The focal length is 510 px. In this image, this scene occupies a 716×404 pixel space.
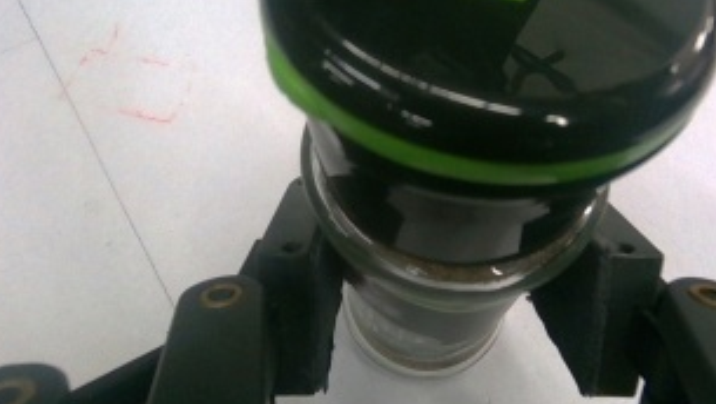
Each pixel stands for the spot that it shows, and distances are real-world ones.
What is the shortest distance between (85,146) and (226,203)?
2.06 inches

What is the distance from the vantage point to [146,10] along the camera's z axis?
19.3cm

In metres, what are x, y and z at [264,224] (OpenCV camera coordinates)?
(-0.027, 0.006, 0.151)

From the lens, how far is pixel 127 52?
184 mm

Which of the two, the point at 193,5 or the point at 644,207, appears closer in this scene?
the point at 644,207

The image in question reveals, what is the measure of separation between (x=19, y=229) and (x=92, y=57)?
2.60 inches

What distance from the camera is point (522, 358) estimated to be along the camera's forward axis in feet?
0.428

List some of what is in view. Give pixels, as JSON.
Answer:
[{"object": "small glass jar", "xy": [444, 287]}]

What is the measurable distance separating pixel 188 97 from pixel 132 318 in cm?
7.4

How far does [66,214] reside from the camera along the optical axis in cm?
15.6

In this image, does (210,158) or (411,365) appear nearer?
(411,365)

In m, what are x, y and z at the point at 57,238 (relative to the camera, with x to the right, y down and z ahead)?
(-0.087, 0.010, 0.153)

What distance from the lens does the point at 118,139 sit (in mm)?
167

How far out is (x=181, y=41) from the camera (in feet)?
0.608

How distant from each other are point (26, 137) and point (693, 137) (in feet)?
0.705

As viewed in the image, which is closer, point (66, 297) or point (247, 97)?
point (66, 297)

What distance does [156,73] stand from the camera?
0.179 metres

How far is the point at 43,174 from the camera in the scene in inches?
6.42
